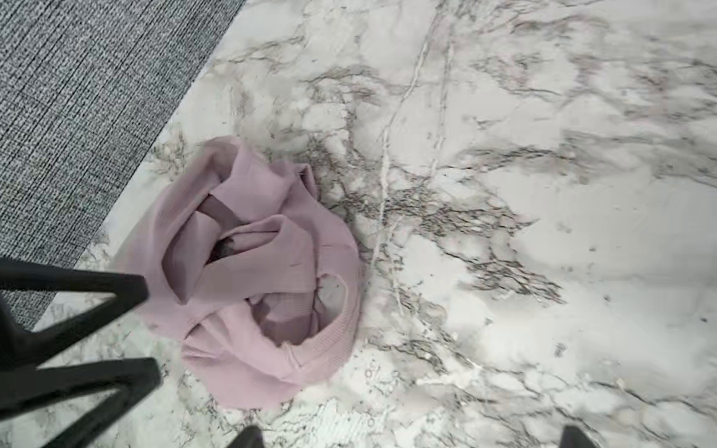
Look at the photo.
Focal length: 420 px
At which pixel can you see the cloth, and how far away, in millimeters? Write "can't see it" for anything that's not in the picture.
=> (255, 269), 334 millimetres
Report the depth value at the spot at (468, 212).
=> Approximately 314 millimetres
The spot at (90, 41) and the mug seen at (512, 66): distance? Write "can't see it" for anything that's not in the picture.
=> can't see it
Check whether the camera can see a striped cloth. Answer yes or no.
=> No
Tell me the distance from the camera to the spot at (442, 162).
=> Approximately 343 millimetres
